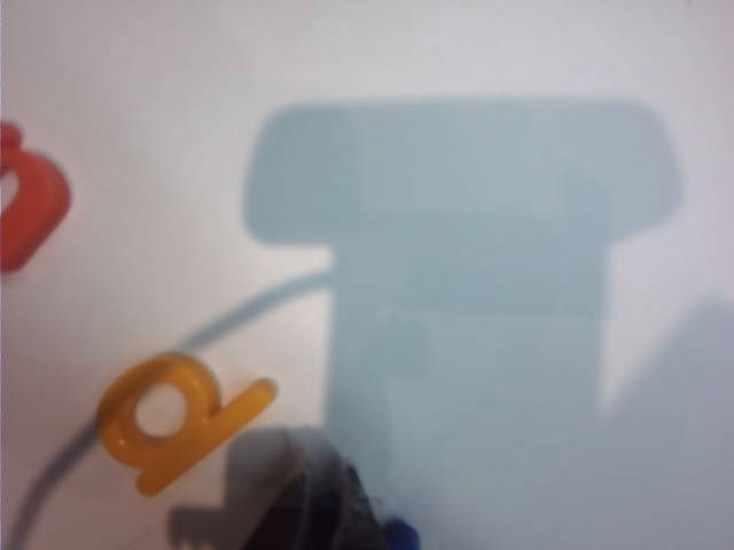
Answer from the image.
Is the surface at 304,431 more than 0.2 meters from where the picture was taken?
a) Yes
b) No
b) No

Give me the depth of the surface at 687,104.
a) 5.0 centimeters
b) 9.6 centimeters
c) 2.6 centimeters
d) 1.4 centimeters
b) 9.6 centimeters

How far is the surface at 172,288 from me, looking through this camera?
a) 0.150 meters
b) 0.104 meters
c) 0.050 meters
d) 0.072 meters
b) 0.104 meters

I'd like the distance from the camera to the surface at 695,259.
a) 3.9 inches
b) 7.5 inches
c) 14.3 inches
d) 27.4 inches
a) 3.9 inches

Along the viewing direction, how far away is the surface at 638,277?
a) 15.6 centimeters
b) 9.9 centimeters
b) 9.9 centimeters

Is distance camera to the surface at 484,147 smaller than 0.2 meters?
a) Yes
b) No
a) Yes

